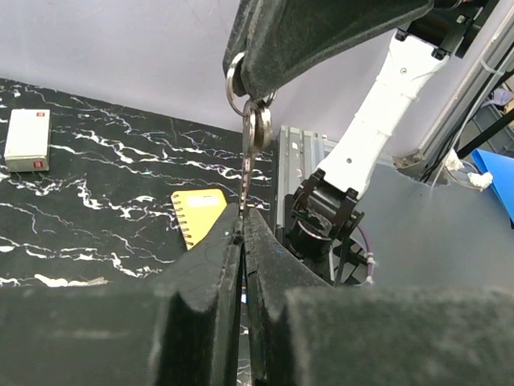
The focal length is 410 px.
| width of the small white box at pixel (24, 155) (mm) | 57 |
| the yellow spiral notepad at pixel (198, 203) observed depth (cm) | 62.9 |
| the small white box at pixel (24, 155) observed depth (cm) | 58.9 |
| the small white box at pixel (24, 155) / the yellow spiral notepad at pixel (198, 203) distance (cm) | 25.9 |
